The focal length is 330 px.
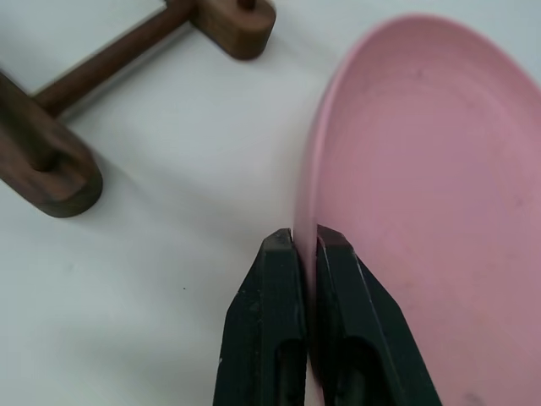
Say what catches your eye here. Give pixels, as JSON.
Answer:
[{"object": "round pink plate", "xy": [423, 186]}]

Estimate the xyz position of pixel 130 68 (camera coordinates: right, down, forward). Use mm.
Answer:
(-61, -61, 150)

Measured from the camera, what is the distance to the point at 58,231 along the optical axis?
0.124 metres

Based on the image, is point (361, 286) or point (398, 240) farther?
point (398, 240)

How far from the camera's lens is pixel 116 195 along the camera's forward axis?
0.133m

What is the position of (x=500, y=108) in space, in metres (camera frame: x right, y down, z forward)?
(0.122, -0.048, 0.169)

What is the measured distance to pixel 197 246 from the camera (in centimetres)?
13.6

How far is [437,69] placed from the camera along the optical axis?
0.150 meters

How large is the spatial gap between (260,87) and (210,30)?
37mm

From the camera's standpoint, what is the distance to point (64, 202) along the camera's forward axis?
0.376 ft

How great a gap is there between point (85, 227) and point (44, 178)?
24 mm

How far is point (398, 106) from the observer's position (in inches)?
5.55

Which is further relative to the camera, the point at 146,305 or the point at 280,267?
the point at 146,305

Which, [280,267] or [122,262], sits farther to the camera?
[122,262]

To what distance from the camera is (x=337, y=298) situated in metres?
0.065

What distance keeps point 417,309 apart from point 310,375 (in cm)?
6.5

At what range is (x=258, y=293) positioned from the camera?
6.8 centimetres

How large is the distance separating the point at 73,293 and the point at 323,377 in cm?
9.6
